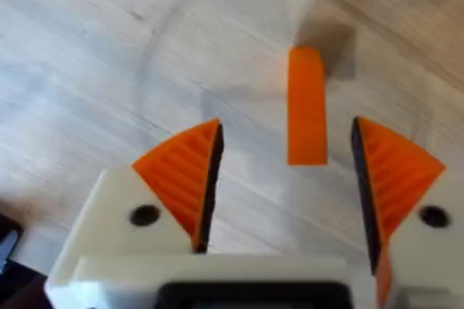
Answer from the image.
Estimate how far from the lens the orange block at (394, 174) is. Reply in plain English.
It's roughly 11.2 cm from the lens.

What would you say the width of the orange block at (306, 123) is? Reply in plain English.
Somewhere near 1.8 cm.

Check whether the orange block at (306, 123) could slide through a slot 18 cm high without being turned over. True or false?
True.

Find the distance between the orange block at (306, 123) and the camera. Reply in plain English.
The depth is 18.9 cm.

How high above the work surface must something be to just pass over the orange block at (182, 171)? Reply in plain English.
Its top is 17.5 cm up.

